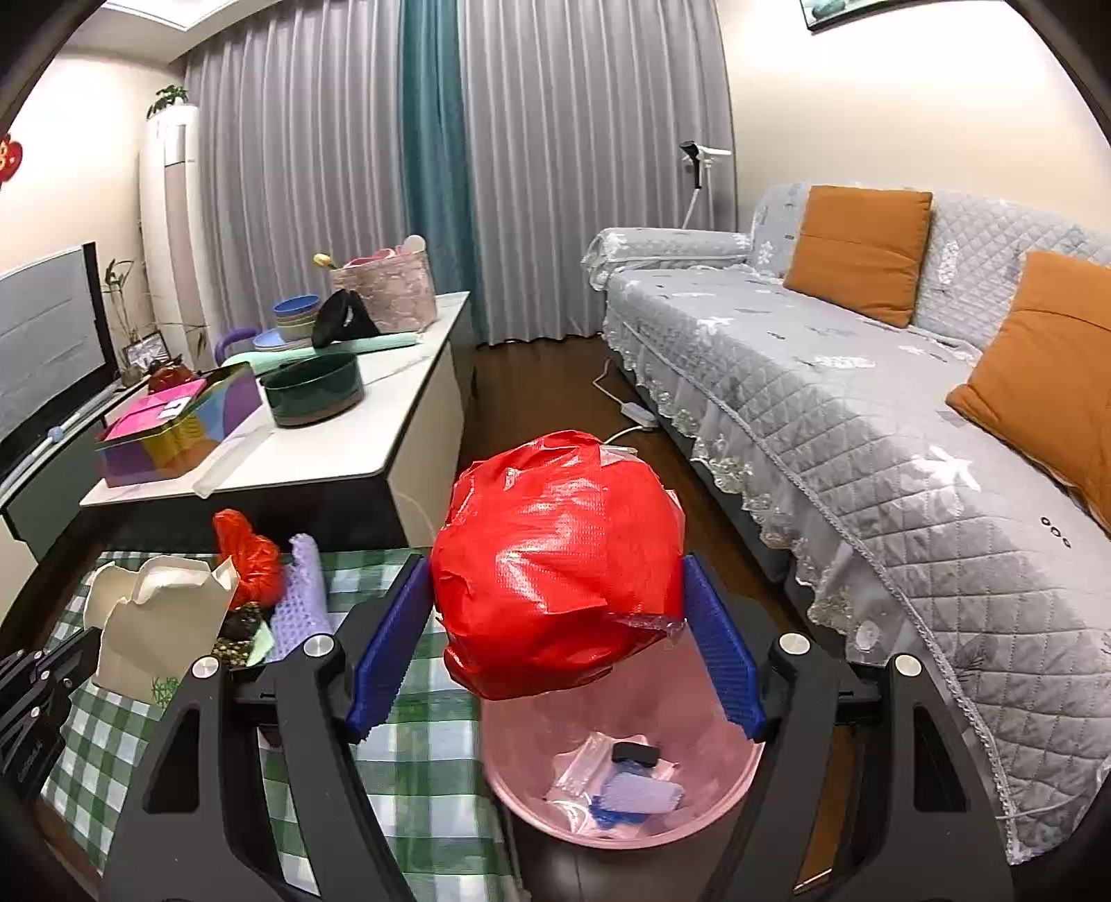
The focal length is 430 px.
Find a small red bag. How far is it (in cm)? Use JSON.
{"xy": [557, 549], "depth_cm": 10.4}
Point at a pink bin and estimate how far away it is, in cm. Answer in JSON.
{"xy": [661, 693], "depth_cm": 43.4}
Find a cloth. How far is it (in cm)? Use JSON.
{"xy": [418, 765], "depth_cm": 22.8}
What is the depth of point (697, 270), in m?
1.552
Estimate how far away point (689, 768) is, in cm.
40.6
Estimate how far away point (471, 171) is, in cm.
174.0
